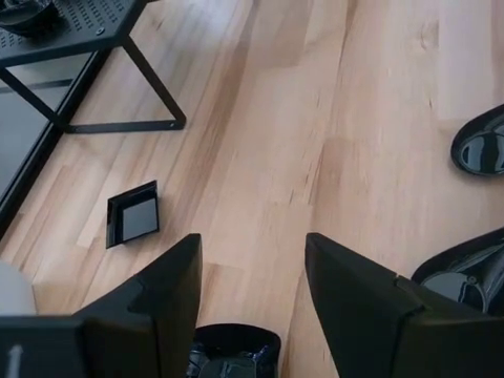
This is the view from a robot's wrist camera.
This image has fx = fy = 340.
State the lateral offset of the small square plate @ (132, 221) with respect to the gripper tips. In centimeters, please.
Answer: left by 10.9
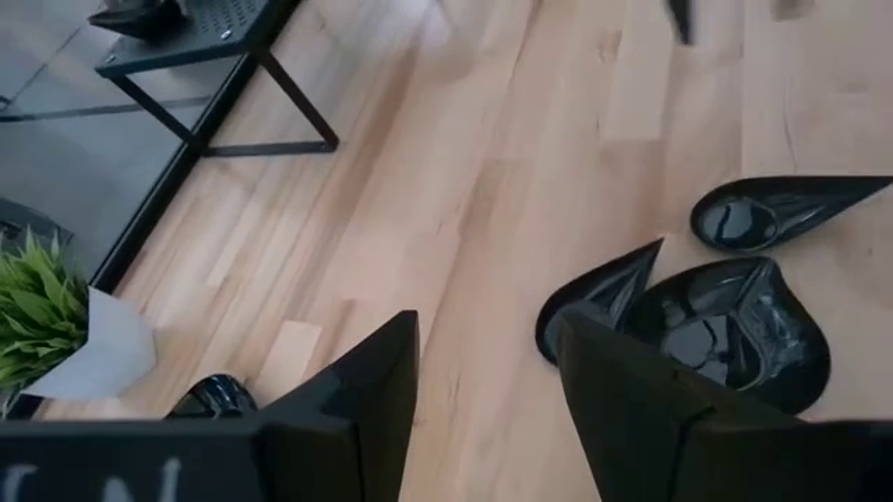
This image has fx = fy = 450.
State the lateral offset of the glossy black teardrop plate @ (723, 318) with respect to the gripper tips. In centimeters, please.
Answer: right by 13.1
